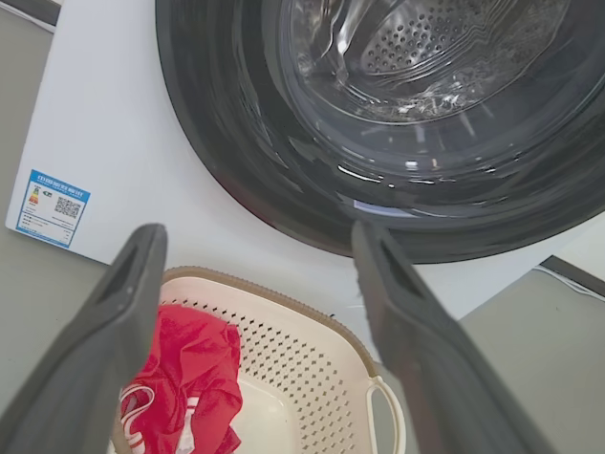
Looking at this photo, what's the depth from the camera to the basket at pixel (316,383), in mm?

Estimated at 631 mm.

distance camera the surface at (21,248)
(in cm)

Maybe 58.4 cm.

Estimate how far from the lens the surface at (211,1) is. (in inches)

It's roughly 13.7 in from the lens.

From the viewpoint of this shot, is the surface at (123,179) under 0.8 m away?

yes

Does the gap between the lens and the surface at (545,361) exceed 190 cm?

no

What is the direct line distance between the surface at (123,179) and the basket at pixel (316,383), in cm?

Somewhere around 35.5 cm.

